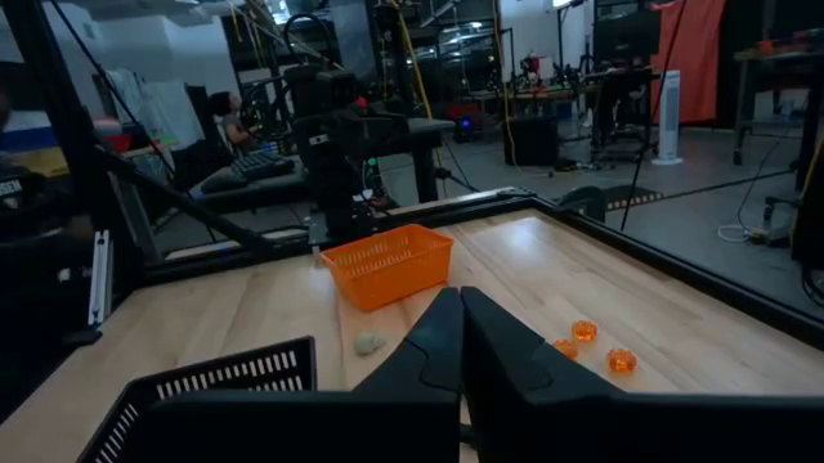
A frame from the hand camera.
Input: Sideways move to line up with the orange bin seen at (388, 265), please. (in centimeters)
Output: 4.6 to the left
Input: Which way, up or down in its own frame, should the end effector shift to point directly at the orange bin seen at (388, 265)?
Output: down
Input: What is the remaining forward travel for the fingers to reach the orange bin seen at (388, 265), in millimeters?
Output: 363
